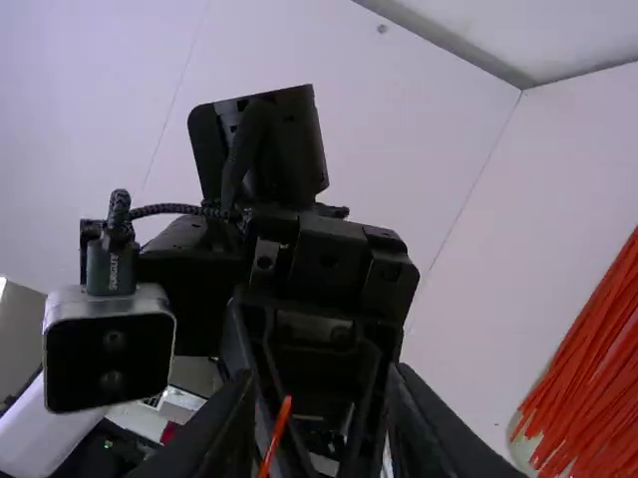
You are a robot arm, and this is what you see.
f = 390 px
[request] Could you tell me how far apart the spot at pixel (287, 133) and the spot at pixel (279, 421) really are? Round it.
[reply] Roughly 0.14 m in a straight line.
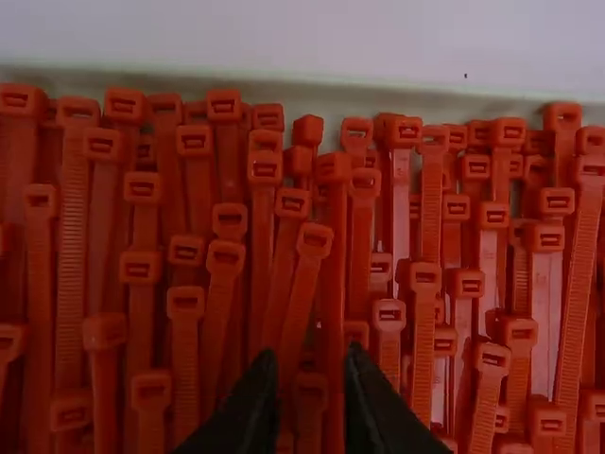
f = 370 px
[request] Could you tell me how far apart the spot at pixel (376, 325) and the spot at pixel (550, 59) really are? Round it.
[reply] Roughly 0.11 m in a straight line.
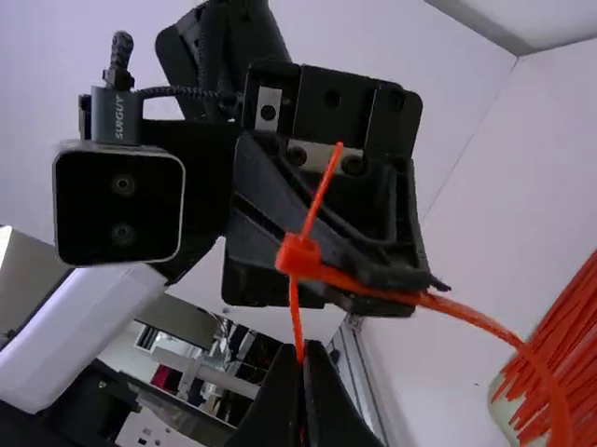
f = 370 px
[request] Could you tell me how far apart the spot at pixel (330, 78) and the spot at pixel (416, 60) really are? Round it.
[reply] Roughly 0.66 m in a straight line.
